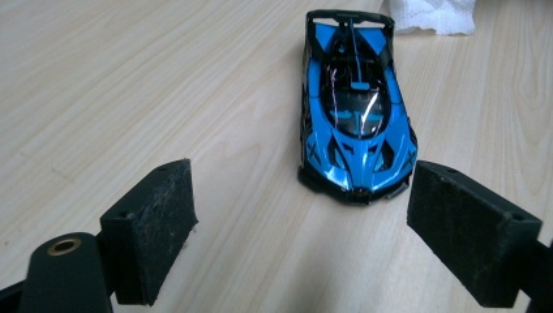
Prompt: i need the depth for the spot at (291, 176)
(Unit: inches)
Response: Roughly 7.0 in from the viewpoint.

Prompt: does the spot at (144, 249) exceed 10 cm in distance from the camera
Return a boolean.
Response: false

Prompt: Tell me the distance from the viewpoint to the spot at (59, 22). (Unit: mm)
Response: Close to 254 mm.

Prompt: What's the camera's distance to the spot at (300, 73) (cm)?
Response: Estimated at 22.9 cm.

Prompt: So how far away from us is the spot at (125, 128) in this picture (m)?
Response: Somewhere near 0.192 m.

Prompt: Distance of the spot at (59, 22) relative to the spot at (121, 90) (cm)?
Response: I'd say 11.6 cm.

